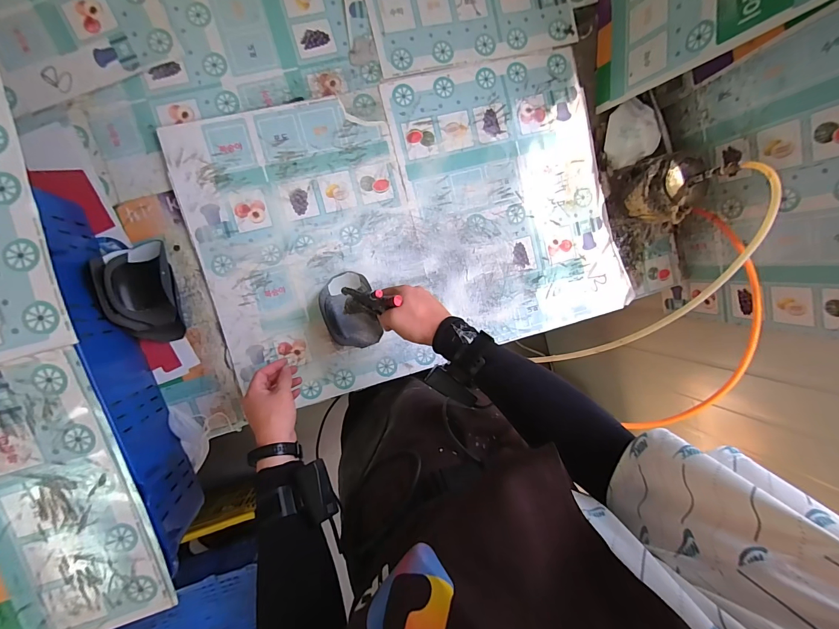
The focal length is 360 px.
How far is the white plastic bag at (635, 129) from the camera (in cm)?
71.7
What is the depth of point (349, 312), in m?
0.64
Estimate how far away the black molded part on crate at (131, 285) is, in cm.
59.5
